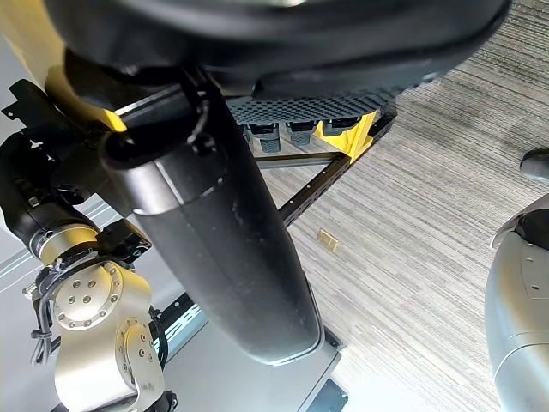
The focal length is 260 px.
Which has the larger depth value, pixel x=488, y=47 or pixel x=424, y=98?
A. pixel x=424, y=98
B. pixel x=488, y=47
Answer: A.
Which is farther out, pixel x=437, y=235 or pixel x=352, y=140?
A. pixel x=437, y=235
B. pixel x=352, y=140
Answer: A.
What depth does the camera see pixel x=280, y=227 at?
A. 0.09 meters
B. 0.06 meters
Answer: A.
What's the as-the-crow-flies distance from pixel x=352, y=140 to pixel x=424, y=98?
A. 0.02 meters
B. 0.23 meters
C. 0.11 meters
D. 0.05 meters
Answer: B.
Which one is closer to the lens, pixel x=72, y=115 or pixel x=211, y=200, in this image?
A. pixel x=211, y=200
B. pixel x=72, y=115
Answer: A.
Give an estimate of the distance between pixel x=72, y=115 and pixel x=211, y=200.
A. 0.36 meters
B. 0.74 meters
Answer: A.
